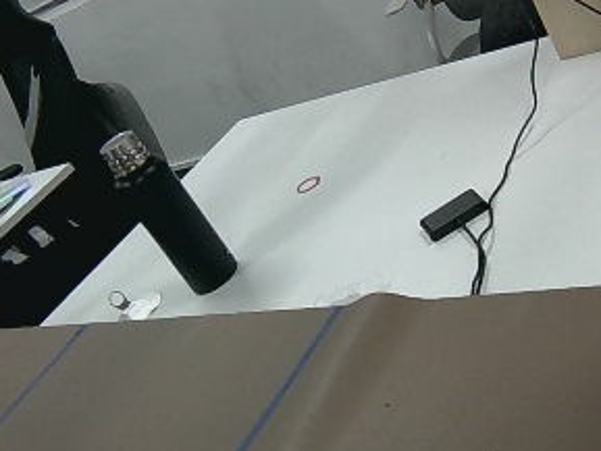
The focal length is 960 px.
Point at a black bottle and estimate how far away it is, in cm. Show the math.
Location: (177, 223)
Endpoints: (113, 137), (221, 285)
Apparent size = √((221 − 113)² + (285 − 137)²) = 183 px
Physical size ≈ 23.3 cm
Distance = focal length × physical size ÷ apparent size = 960 × 23.3 ÷ 183 = 122.2 cm
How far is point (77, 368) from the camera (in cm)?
102.6
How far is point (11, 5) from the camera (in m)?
2.34
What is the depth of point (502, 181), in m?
1.12
